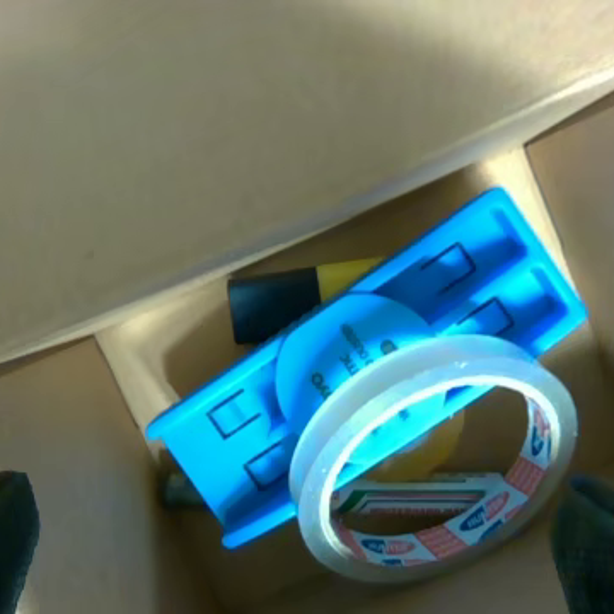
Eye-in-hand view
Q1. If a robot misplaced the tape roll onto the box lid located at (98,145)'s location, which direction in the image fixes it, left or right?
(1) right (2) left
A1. 1

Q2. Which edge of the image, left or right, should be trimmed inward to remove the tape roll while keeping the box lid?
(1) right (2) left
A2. 1

